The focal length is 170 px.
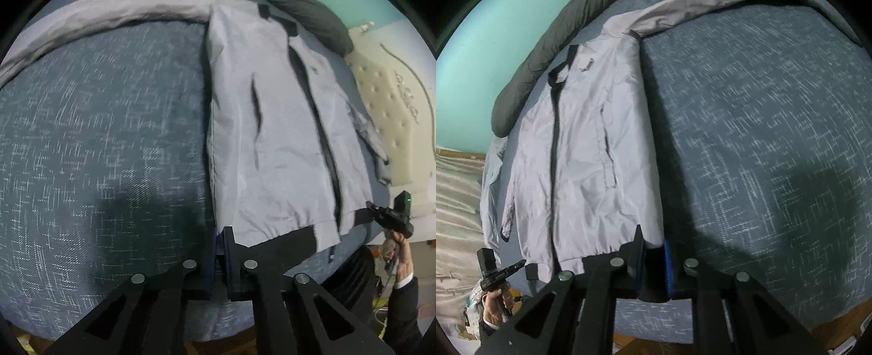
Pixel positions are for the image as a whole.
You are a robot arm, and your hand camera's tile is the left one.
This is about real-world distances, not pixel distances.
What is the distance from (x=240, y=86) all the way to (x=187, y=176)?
0.119m

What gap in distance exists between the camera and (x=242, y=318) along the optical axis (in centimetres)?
13.2

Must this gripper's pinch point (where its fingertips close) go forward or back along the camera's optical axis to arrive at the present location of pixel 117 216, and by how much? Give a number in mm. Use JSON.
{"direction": "back", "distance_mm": 26}

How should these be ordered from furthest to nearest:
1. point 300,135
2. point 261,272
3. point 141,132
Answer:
point 300,135 → point 141,132 → point 261,272

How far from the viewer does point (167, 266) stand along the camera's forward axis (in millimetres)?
116

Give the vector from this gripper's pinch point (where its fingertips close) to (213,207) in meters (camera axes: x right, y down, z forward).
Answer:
(-0.003, -0.018, 0.005)

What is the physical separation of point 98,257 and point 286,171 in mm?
193

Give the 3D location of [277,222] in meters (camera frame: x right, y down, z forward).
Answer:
(0.061, 0.036, 0.159)

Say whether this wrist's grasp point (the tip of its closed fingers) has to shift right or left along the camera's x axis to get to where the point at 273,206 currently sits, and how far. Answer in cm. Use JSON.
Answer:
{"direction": "right", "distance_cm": 5.5}

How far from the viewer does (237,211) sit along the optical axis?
141 millimetres

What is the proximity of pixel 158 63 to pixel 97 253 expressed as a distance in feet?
0.626

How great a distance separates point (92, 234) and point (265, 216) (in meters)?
0.148

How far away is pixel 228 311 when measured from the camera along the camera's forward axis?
0.126 m

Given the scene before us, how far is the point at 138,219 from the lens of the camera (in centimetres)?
11.2

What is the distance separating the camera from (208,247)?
0.092m

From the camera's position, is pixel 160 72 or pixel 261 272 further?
pixel 160 72

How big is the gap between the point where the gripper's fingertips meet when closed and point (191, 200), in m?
0.033

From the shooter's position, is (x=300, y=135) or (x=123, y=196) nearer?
(x=123, y=196)

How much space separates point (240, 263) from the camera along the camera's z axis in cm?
8.0

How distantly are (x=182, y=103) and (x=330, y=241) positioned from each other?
0.262m

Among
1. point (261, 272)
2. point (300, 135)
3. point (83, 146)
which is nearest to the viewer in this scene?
point (261, 272)

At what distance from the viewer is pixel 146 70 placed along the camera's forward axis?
13.2 centimetres

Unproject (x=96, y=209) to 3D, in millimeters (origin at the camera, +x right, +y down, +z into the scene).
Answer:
(-88, 17, 98)

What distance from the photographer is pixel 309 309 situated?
0.044 m

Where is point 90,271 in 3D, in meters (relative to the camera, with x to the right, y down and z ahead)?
(-0.094, 0.063, 0.085)

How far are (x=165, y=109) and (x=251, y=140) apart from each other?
87 millimetres

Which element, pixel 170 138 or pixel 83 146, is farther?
pixel 170 138
